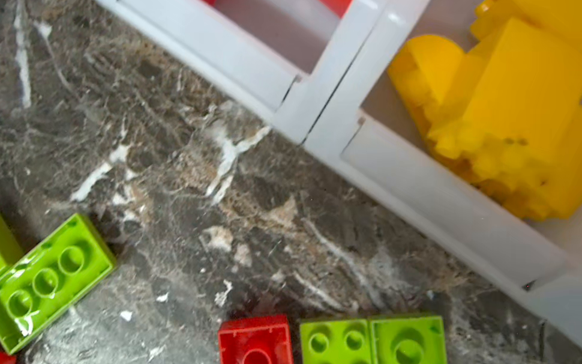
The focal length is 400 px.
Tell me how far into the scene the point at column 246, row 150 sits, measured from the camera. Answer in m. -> About 0.208 m.
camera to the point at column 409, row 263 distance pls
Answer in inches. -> About 8.3 in.
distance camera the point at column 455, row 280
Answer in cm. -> About 21.1 cm.
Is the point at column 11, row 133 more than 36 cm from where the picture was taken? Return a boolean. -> False
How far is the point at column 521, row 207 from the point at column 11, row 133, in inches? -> About 9.9 in.
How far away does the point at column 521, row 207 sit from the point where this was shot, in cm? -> About 19.0 cm.
